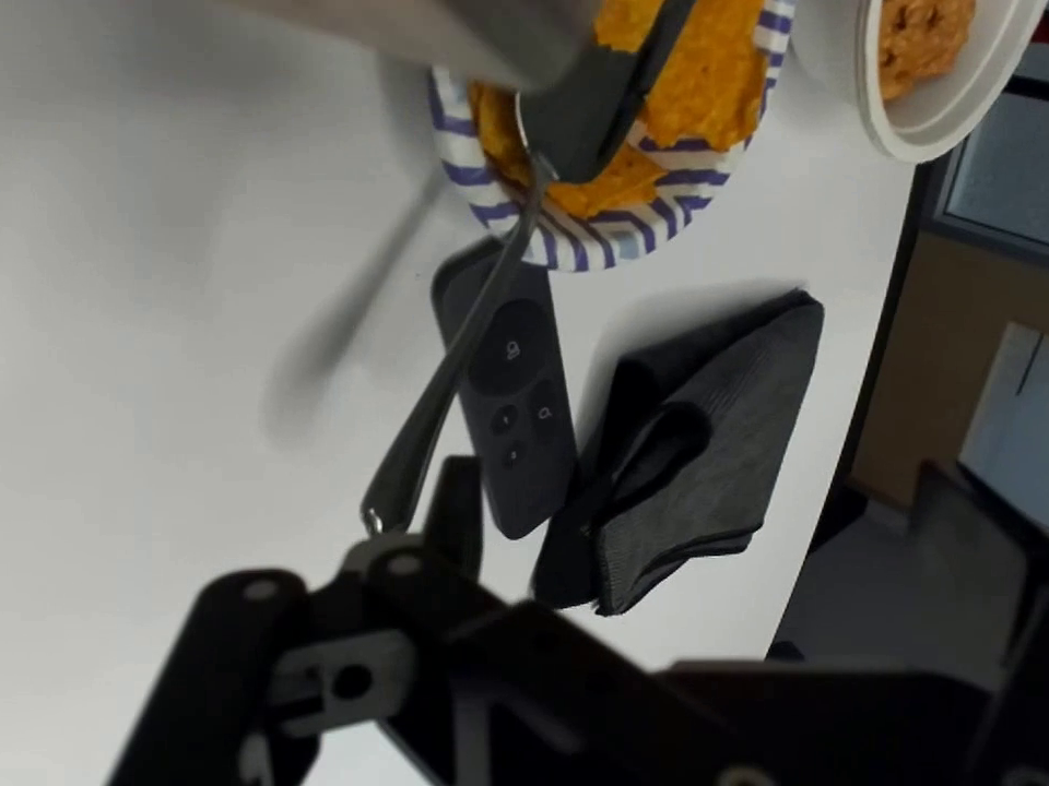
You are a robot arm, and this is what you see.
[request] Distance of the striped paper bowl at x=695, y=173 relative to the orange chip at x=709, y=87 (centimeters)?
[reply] 2.8 cm
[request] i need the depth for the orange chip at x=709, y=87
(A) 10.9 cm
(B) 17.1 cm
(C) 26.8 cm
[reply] C
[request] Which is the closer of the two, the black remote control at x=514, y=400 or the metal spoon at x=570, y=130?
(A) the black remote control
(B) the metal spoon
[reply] B
